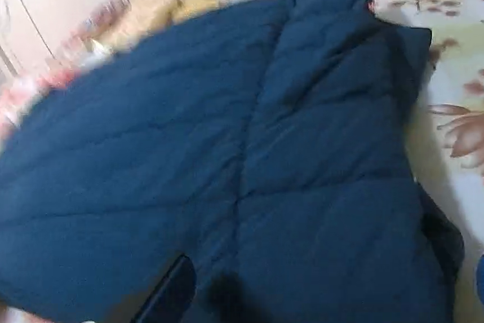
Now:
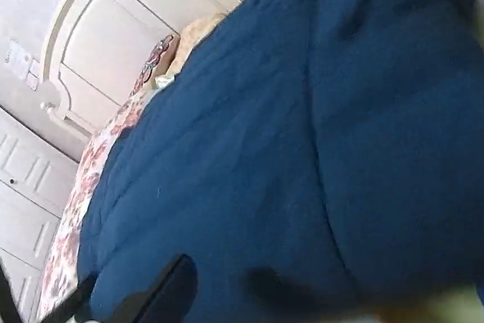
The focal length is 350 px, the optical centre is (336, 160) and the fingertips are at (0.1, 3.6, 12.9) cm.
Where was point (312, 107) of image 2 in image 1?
[242, 172]
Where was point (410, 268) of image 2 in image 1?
out of view
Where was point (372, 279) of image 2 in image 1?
out of view
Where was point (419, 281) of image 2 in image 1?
out of view
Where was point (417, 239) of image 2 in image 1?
[305, 313]
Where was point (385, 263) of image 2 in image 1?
out of view
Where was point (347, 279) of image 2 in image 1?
out of view
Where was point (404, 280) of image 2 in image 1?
out of view
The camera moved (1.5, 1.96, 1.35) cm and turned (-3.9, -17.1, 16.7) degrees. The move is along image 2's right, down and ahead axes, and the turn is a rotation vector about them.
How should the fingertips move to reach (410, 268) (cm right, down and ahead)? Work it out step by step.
In image 1: out of view, so can't triangulate
Estimated depth: about 11.1 cm
Right of the camera: about 2.5 cm
Down from the camera: about 3.6 cm
Offset = (right, down, depth) - fingertips = (2.5, 3.6, 11.1) - (0.1, 3.6, 12.9) = (2.4, 0.0, -1.8) cm
Between the fingers? maybe
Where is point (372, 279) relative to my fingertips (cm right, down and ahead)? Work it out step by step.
In image 1: out of view, so can't triangulate
Estimated depth: about 11.6 cm
Right of the camera: about 1.2 cm
Down from the camera: about 4.1 cm
Offset = (right, down, depth) - fingertips = (1.2, 4.1, 11.6) - (0.1, 3.6, 12.9) = (1.1, 0.5, -1.3) cm
Between the fingers? yes
